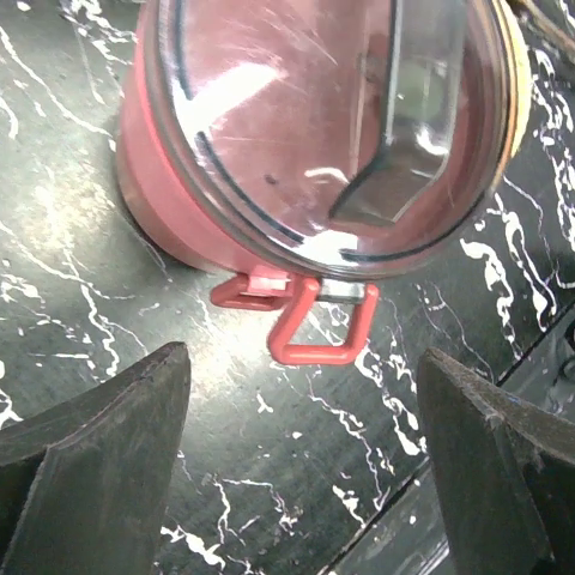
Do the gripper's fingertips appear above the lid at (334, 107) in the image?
No.
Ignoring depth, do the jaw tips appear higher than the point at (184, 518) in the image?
Yes.
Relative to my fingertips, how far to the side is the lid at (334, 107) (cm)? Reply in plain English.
The left/right gap between the gripper fingers and the lid at (334, 107) measures 1.1 centimeters to the right.
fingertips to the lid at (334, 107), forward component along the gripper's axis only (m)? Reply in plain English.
For the fingertips to be even with the lid at (334, 107), the arm must advance 0.077 meters.
